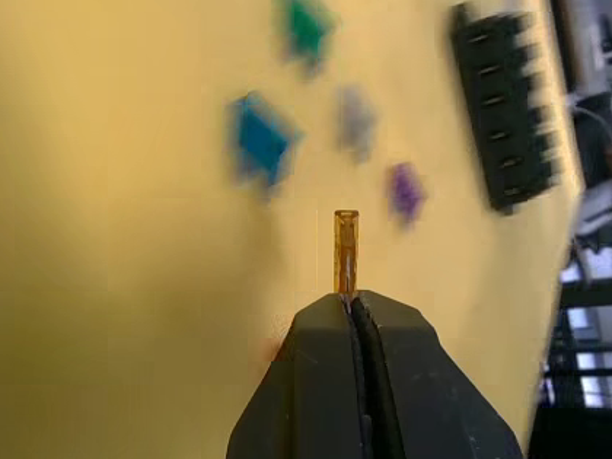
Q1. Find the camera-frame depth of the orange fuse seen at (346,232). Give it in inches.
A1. About 4.5 in from the camera.

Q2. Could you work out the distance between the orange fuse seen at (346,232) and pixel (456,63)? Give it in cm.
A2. They're about 23.0 cm apart.

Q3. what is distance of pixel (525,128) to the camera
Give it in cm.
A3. It's roughly 29.1 cm from the lens.

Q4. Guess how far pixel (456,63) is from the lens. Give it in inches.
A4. It's 12.4 in away.

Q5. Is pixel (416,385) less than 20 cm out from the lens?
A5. Yes.

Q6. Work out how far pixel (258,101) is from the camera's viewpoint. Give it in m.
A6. It's roughly 0.148 m from the lens.

